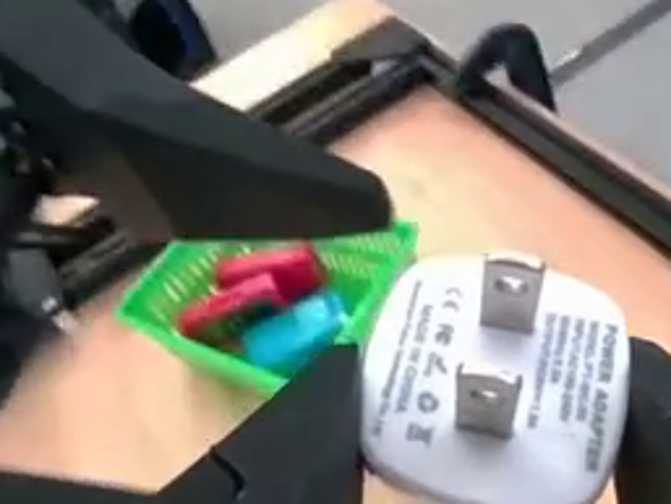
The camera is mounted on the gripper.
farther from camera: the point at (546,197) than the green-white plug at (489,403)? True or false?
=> true
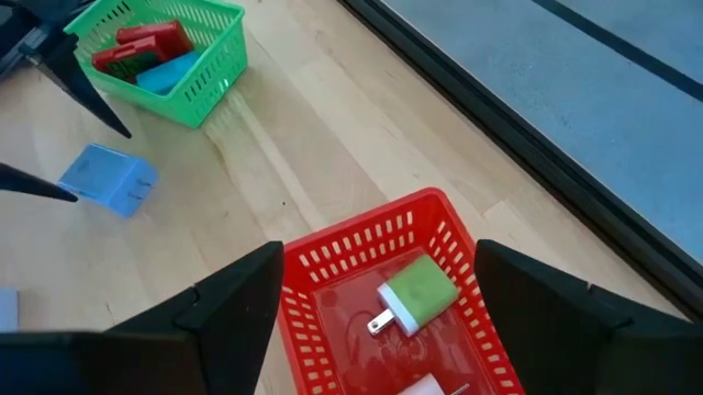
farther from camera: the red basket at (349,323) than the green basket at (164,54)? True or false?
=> false
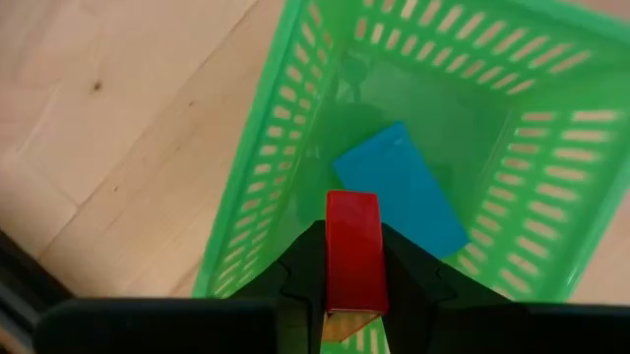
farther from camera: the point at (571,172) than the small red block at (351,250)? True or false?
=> true
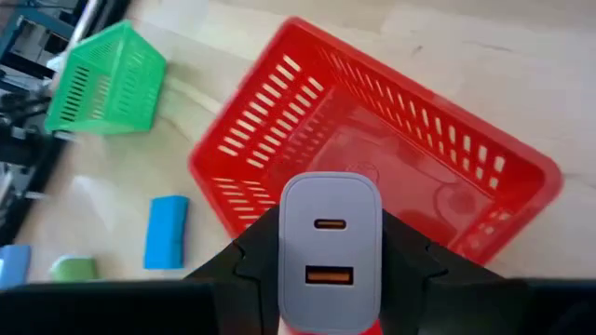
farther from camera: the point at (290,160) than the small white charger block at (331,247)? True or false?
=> true
